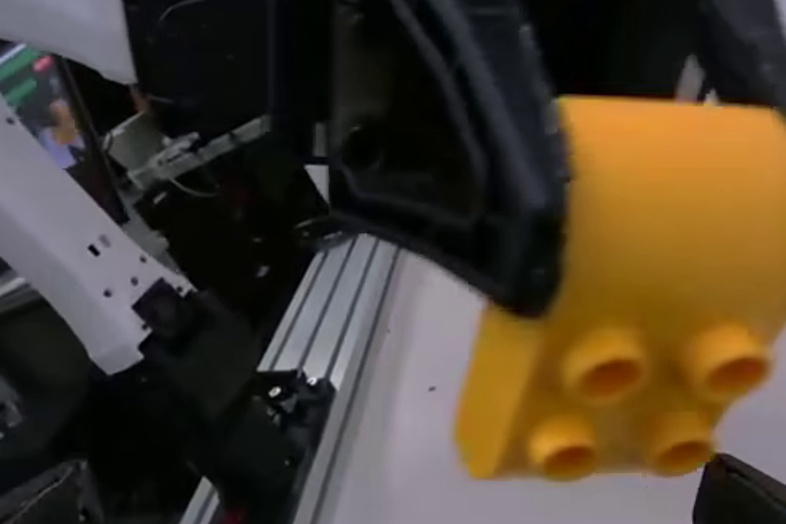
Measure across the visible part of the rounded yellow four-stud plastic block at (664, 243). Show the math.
True size: about 4.9 cm
Opposite edges: (582, 477), (714, 106)
Size in the image = sqrt((714 - 582)^2 + (477 - 106)^2) = 394 px
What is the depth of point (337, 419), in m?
0.530
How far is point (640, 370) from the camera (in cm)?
7.1
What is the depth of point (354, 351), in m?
0.593
